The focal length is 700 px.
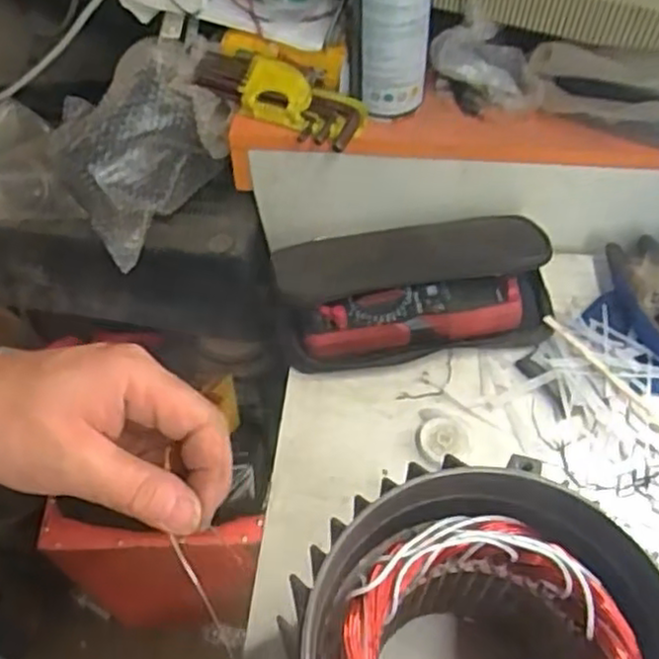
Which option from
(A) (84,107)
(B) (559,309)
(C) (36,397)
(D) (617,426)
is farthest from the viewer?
(A) (84,107)

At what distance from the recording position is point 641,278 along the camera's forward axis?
0.61 metres

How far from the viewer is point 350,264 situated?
605 millimetres

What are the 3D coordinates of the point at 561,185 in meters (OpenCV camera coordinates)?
(0.209, -0.130, 0.631)

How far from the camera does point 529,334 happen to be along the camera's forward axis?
58.7 cm

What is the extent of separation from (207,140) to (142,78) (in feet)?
0.27

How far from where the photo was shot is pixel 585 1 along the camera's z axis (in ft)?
1.76

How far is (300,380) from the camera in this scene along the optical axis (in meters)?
0.59

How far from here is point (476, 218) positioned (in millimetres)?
661

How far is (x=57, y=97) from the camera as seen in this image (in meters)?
0.79

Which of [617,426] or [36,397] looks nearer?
[36,397]

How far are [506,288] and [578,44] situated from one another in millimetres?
203

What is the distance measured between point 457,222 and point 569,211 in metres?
0.11

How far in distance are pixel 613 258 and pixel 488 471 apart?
0.39 meters

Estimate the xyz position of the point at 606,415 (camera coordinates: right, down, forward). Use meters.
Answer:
(0.222, 0.069, 0.560)

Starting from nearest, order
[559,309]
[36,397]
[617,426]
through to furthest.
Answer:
1. [36,397]
2. [617,426]
3. [559,309]

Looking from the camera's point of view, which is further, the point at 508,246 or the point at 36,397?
the point at 508,246

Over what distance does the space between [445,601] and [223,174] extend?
0.50m

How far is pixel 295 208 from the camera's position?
0.68 metres

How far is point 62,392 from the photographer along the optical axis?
28.2 cm

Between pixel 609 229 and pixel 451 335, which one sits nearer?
pixel 451 335

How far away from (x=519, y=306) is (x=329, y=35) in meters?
0.28

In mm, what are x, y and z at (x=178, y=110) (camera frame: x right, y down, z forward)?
(-139, -201, 644)
